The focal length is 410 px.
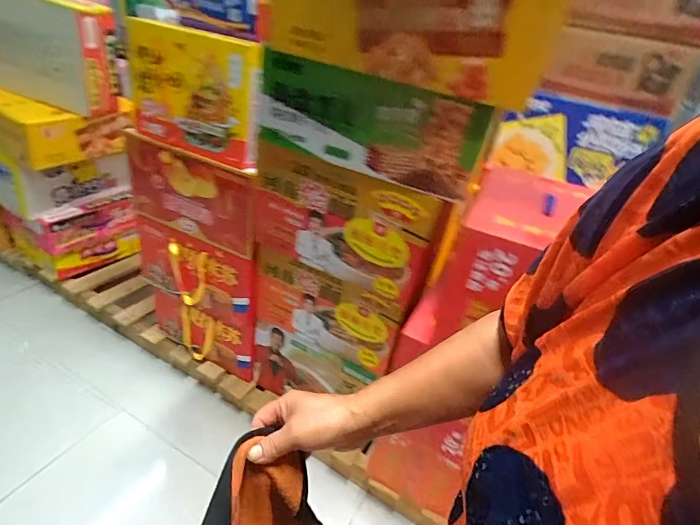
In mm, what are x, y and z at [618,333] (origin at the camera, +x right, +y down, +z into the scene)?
(137, 36, 208)

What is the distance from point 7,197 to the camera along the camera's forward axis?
1.451m

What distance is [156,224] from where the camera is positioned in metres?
1.212

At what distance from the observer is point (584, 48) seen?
1225 millimetres

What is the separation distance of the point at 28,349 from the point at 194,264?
75.5cm

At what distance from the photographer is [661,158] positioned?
0.229 m

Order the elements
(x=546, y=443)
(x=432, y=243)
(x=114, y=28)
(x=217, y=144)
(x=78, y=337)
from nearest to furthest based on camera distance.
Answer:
(x=546, y=443) → (x=432, y=243) → (x=217, y=144) → (x=114, y=28) → (x=78, y=337)

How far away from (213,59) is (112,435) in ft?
4.058

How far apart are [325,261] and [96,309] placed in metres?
1.145

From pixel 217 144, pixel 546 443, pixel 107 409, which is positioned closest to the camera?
pixel 546 443

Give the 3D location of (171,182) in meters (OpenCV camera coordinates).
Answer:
(-0.479, -0.215, 1.096)

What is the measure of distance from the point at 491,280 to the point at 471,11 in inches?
15.84

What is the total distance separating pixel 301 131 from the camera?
0.793 meters

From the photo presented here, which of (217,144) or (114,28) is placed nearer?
(217,144)

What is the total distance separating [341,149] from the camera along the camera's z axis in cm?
79.8

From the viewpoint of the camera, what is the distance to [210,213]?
1094mm

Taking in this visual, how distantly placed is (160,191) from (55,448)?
898mm

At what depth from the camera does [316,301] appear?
43.87 inches

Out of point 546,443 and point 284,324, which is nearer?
point 546,443

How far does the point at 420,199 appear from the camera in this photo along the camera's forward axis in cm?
78.7

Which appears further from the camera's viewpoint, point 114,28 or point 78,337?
point 78,337

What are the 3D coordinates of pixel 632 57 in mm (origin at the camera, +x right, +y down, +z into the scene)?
(855, -620, 1232)

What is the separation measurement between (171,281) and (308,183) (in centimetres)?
65.5
